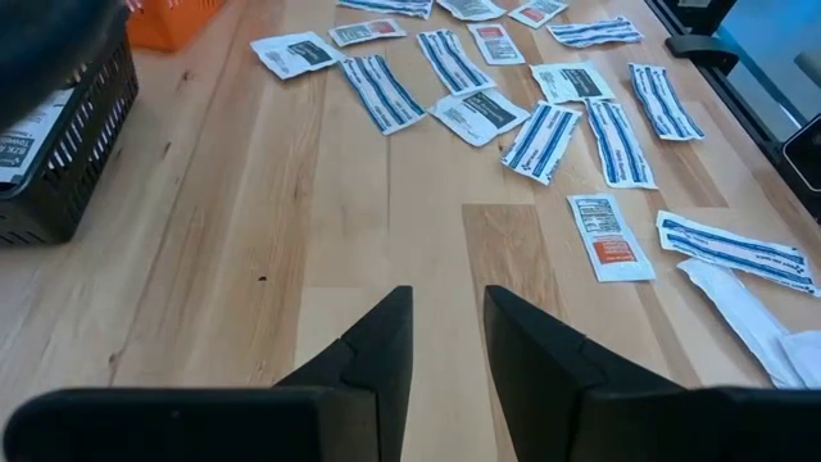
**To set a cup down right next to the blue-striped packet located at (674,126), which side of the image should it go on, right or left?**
right

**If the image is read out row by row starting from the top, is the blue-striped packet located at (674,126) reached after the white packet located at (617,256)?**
no

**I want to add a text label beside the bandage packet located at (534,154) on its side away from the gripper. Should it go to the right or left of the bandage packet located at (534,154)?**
right

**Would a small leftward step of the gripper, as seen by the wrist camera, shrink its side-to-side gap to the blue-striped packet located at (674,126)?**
no

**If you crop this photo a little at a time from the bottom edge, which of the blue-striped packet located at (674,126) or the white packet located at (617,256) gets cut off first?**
the white packet

